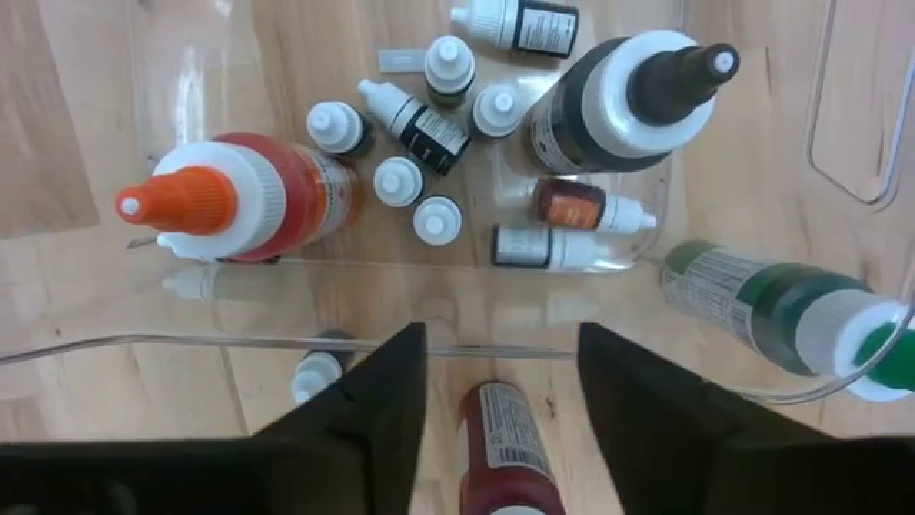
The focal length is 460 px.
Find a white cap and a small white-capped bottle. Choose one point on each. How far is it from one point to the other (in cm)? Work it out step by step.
White cap: at (436, 216), depth ≈ 16.2 cm
Small white-capped bottle: at (340, 130), depth ≈ 15.6 cm
Offset in the image plane ≈ 4.3 cm
Depth offset = 16.2 − 15.6 = 0.6 cm
Distance = √(offset in the image plane² + depth offset²) = √(4.3² + 0.6²) = 4.3 cm
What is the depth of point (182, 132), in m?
0.198
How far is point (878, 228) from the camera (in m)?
0.211
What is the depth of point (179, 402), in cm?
21.9
